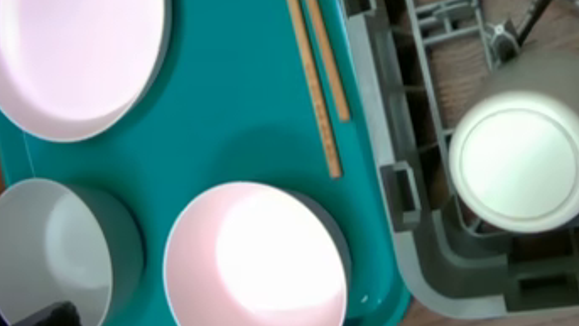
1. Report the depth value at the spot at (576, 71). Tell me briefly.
It's about 8.6 inches away.
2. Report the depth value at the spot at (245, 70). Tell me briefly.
It's about 14.5 inches away.
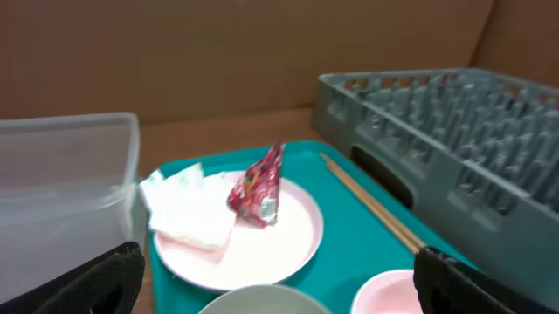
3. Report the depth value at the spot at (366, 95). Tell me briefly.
It's about 25.0 inches away.
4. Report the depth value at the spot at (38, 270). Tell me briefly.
It's about 8.8 inches away.
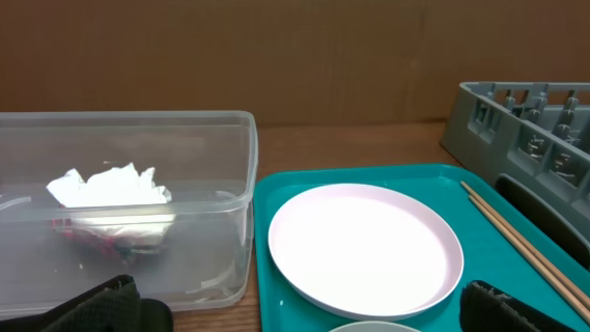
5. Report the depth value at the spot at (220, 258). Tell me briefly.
It's about 10.2 inches away.
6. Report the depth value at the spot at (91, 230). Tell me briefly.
It's about 9.0 inches away.
